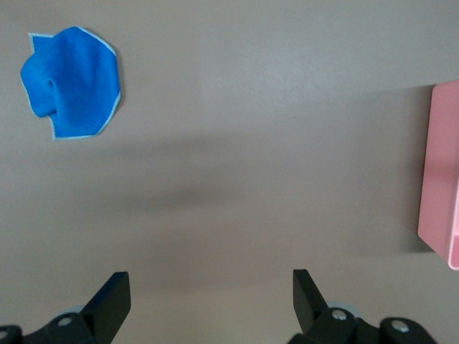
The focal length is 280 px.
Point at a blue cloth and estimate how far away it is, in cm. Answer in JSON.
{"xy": [69, 75], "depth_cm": 46.4}
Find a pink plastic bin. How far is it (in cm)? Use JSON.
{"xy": [439, 214], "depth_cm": 49.0}
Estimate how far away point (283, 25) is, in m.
0.480
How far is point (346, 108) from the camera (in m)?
0.511
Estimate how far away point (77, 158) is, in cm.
55.0
